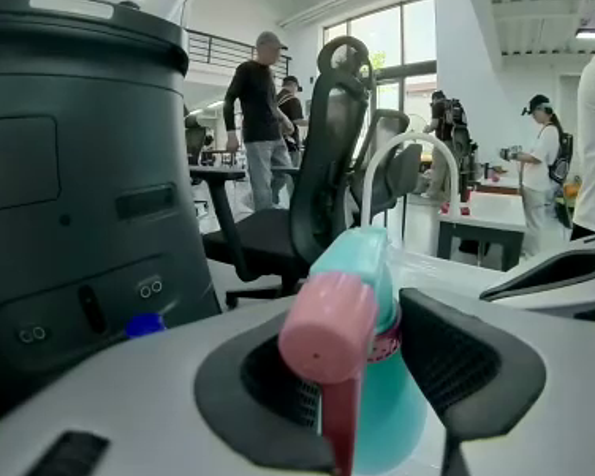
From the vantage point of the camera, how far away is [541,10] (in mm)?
896

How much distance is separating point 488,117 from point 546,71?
1.38 meters

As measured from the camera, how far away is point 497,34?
166.7 cm

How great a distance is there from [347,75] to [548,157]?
6.243 feet

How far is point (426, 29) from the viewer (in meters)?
3.14

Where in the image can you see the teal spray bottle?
(390, 408)

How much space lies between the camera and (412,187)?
65.47 inches

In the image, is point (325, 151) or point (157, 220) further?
point (325, 151)

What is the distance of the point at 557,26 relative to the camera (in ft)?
3.40

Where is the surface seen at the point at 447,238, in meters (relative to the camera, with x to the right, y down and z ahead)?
(0.684, 0.028, 0.979)

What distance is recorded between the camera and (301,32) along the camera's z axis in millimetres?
4753

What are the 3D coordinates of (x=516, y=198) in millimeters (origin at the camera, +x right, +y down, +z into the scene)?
(1318, -173, 1058)

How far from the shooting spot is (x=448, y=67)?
9.838 feet

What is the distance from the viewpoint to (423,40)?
330.4 cm

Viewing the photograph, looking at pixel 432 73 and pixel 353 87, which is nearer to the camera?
pixel 353 87

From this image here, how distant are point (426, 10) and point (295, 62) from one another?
11.581 feet

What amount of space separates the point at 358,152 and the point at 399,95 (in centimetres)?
459.5

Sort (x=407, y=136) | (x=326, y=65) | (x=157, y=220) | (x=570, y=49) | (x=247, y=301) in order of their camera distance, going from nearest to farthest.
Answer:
(x=407, y=136) < (x=157, y=220) < (x=326, y=65) < (x=247, y=301) < (x=570, y=49)
